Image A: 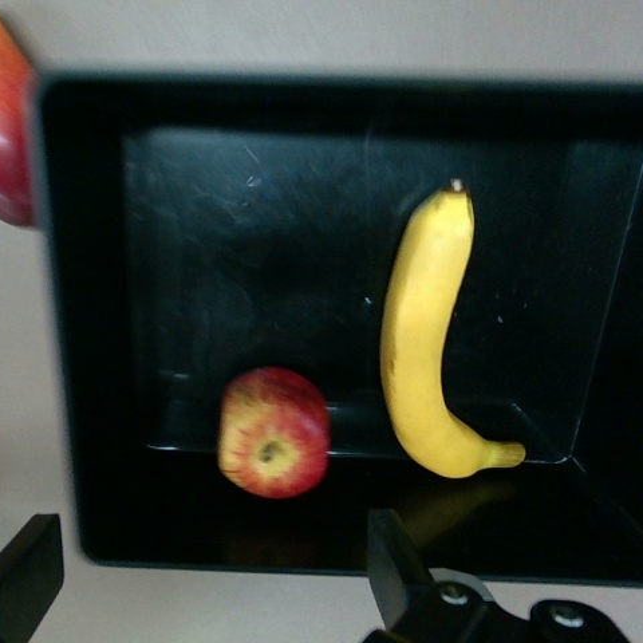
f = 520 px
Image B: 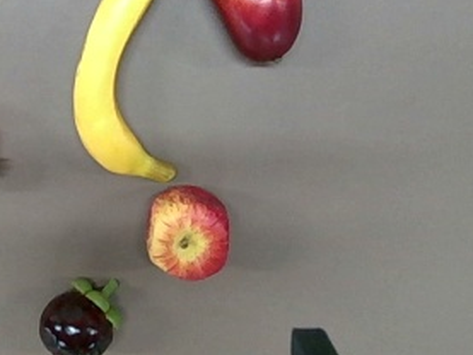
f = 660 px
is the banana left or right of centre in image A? right
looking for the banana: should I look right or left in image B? left
